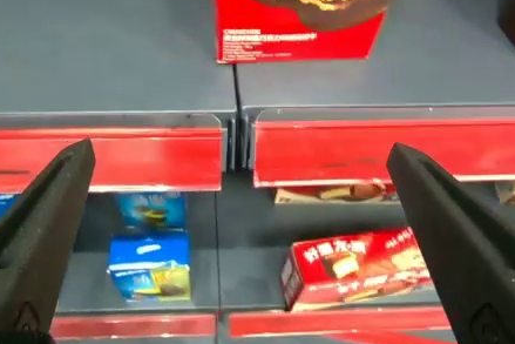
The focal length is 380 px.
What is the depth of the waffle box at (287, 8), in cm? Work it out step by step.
Actual size ≈ 9.4 cm
Endpoints: (217, 8), (386, 8)
Size in the image = 386 - 217 = 169 px
Depth = focal length * actual size / size in the image = 380 * 9.4 / 169 = 21.1 cm
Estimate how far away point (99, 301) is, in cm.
56.2
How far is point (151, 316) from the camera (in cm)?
56.1
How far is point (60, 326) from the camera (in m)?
0.560
